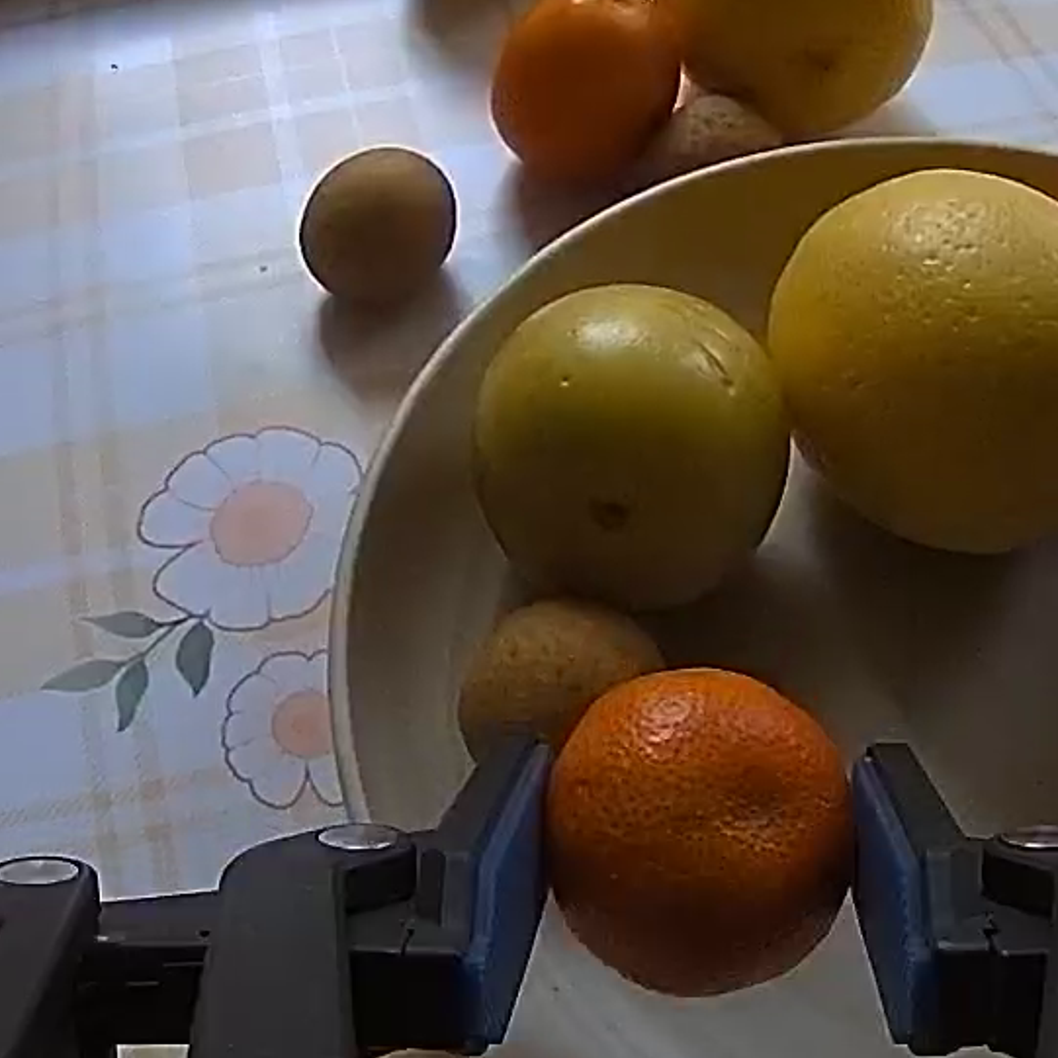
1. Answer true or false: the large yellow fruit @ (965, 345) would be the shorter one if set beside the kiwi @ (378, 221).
False
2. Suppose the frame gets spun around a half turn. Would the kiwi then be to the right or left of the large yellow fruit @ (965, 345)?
Right
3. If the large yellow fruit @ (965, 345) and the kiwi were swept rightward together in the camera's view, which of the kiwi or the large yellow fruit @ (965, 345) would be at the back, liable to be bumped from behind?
The kiwi
